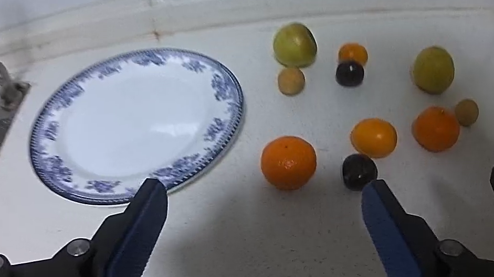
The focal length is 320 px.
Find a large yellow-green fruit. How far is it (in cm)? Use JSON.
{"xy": [295, 47], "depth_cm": 33.7}
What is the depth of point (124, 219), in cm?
8.4
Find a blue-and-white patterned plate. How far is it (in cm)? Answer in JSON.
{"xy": [158, 113], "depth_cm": 30.0}
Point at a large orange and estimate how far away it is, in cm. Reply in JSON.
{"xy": [435, 128], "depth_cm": 24.5}
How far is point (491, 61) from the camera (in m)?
0.379
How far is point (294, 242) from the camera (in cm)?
20.1
